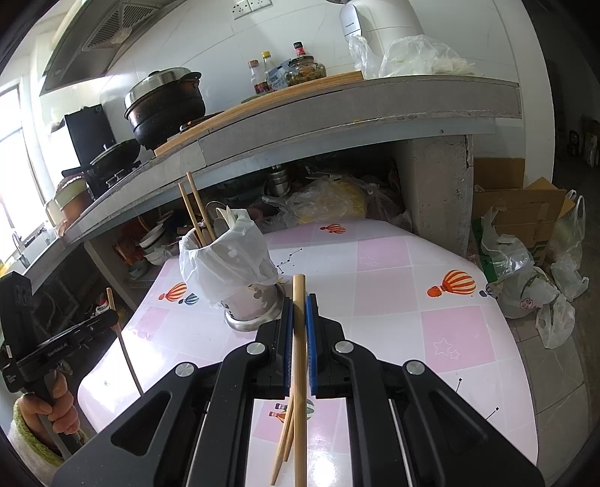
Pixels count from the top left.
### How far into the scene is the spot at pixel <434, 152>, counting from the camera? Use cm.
34.2 centimeters

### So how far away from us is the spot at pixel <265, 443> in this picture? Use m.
0.194 meters

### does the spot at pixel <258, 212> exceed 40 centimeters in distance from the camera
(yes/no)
yes

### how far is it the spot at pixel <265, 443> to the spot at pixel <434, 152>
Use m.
0.516 meters

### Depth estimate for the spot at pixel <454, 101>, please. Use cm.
23.8 centimeters

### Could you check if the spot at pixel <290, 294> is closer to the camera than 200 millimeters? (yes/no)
no

